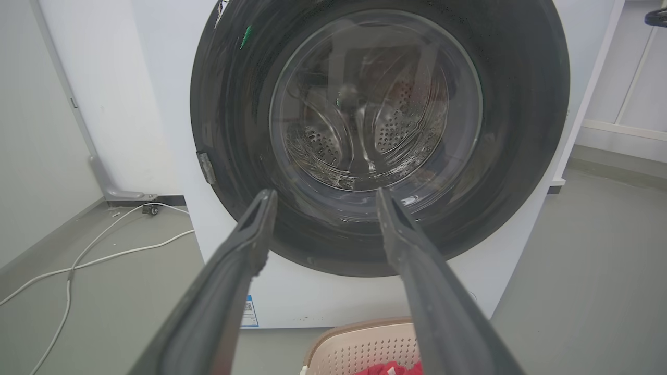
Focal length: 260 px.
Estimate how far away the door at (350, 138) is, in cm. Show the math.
Physical span ≈ 49.5 cm
Edge pixels: (194, 138), (559, 138)
Span in the image = 559 - 194 = 365 px
Depth = focal length · physical span / span in the image = 260 · 49.5 / 365 = 35.3 cm
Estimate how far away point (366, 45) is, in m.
0.34
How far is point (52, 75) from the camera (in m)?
0.81
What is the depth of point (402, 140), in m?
0.43
